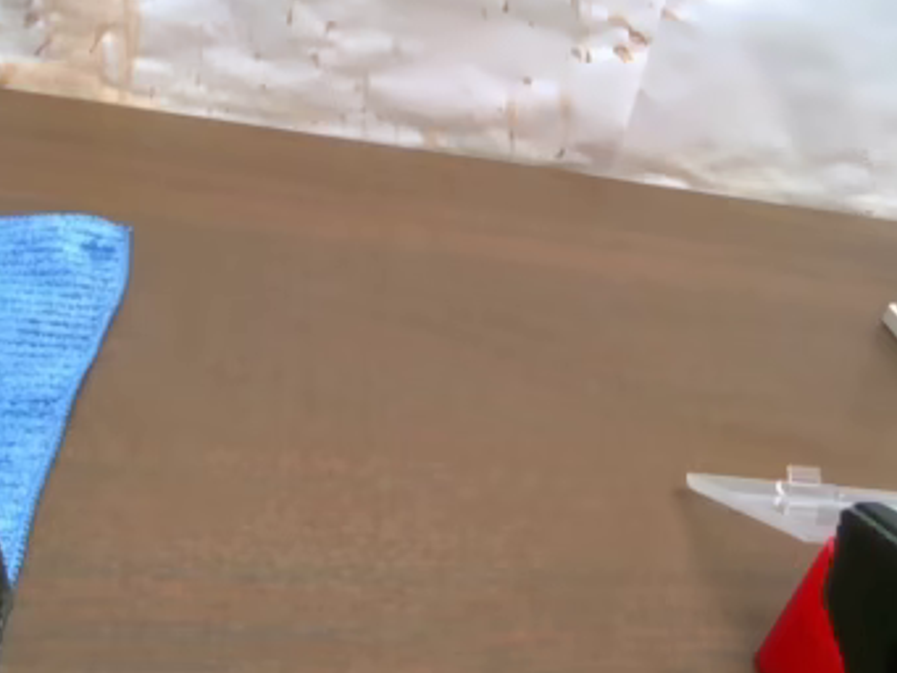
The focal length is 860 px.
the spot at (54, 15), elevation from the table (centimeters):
5.2
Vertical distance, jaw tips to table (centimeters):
16.8
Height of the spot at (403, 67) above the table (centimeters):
5.5
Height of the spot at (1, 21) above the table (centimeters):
4.2
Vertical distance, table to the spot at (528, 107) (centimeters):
4.2
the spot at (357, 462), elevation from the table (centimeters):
0.0
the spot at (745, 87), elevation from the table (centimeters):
8.4
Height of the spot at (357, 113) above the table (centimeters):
1.7
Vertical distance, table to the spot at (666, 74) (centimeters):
8.3
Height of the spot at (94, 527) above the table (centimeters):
0.0
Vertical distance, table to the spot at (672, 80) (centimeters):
7.9
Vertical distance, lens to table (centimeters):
24.6
